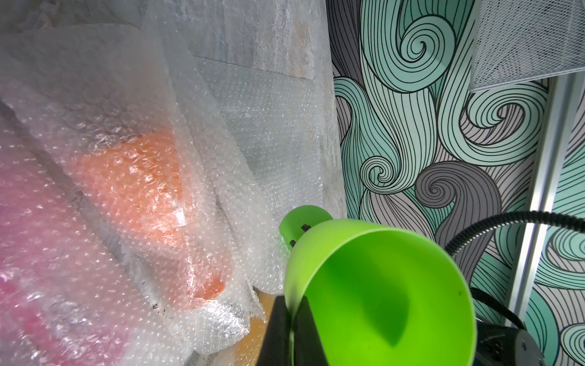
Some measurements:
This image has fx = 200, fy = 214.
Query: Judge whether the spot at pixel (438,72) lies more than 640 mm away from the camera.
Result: No
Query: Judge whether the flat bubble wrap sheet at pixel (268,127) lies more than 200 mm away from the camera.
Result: Yes
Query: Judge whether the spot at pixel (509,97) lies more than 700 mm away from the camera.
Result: No
